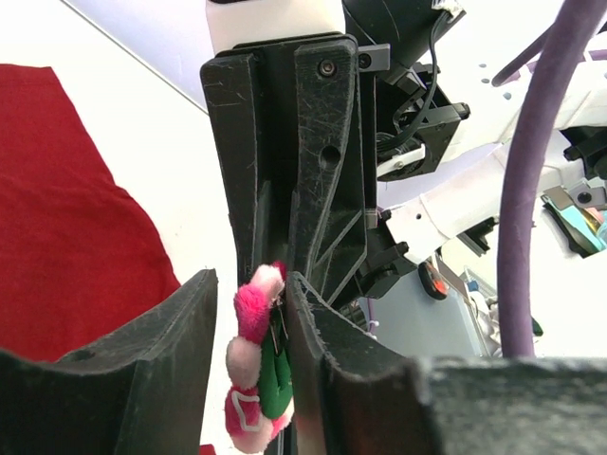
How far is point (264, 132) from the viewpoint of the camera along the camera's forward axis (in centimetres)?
17.7

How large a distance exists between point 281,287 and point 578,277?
2.675 meters

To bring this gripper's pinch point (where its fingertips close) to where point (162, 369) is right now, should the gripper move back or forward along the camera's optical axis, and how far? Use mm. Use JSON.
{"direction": "back", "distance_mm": 74}

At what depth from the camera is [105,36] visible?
1.870 ft

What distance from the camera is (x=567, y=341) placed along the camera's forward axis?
2.212m

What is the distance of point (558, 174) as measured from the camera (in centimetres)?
42.6

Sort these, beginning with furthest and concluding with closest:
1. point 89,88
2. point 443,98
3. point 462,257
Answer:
point 462,257 > point 89,88 > point 443,98

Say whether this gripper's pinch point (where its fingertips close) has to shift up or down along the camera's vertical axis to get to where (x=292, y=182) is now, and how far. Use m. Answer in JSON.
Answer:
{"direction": "up", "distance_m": 0.040}

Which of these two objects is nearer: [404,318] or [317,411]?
[317,411]

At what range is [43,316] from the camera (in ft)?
0.965

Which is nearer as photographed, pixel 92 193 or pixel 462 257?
pixel 92 193

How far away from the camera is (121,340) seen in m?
0.079

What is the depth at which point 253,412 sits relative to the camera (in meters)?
0.130

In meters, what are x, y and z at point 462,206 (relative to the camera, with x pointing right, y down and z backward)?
(0.173, -0.023, -0.469)

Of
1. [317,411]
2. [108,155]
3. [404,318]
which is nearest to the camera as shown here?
[317,411]

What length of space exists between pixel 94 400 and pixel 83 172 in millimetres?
412

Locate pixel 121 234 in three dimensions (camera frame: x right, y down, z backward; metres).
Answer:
(-0.179, 0.007, -0.389)

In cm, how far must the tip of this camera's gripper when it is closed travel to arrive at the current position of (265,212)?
3.4

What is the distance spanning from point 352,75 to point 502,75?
0.221m

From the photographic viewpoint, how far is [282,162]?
18.7 centimetres

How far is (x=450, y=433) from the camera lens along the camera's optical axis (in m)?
0.031

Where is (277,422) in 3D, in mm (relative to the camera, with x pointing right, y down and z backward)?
(-10, 70, -146)

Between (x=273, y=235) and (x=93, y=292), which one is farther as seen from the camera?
(x=93, y=292)

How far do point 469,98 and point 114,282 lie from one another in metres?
0.328

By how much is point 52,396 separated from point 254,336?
0.091 meters

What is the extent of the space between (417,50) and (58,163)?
0.340 meters

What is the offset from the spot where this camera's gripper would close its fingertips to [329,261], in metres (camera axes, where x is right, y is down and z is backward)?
(0.031, -0.003, -0.050)
